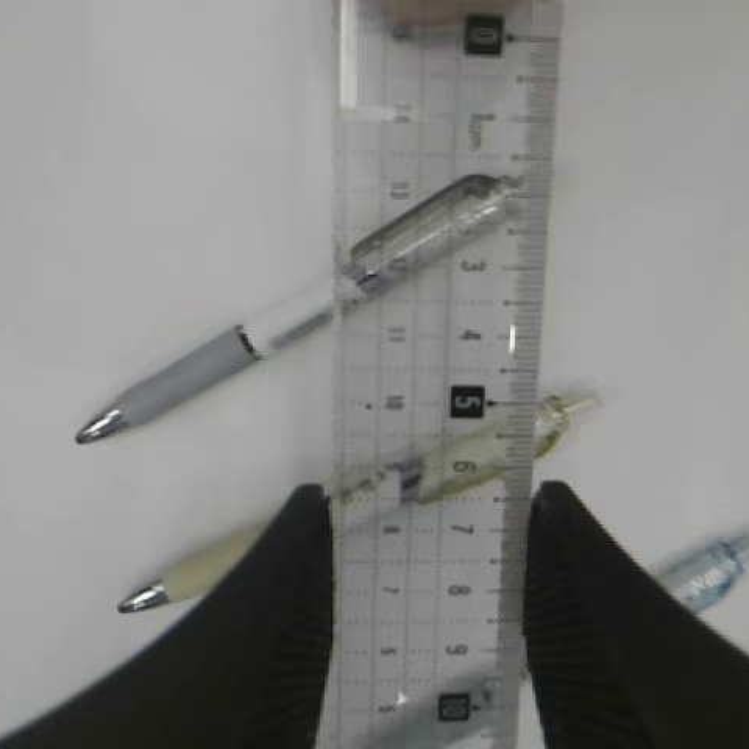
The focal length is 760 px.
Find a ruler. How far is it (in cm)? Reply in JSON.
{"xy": [447, 102], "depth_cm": 11.1}
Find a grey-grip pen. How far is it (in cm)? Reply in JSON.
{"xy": [467, 209], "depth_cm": 11.3}
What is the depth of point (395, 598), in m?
0.12
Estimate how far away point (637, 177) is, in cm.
21.5
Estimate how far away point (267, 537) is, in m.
0.10
